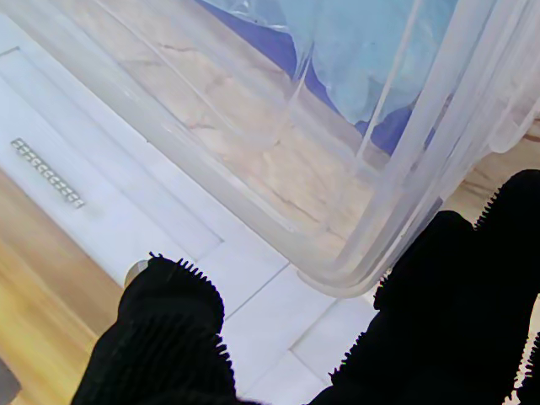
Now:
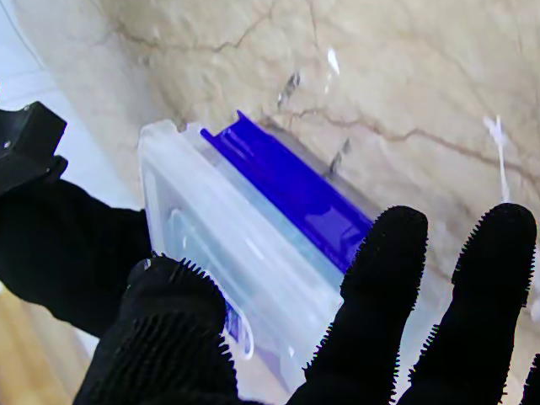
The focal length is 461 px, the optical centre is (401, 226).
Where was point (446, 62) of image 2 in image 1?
out of view
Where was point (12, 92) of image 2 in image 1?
out of view
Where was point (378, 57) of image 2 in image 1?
out of view
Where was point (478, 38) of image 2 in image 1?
out of view
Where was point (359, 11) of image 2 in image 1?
out of view
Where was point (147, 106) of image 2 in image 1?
out of view
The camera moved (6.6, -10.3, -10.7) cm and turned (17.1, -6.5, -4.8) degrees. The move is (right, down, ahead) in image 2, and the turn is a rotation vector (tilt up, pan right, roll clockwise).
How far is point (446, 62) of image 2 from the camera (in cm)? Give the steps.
In image 1: out of view, so can't triangulate
Estimated depth ≈ 18.8 cm
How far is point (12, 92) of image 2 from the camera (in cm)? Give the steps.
In image 1: out of view, so can't triangulate
Estimated depth ≈ 66.9 cm
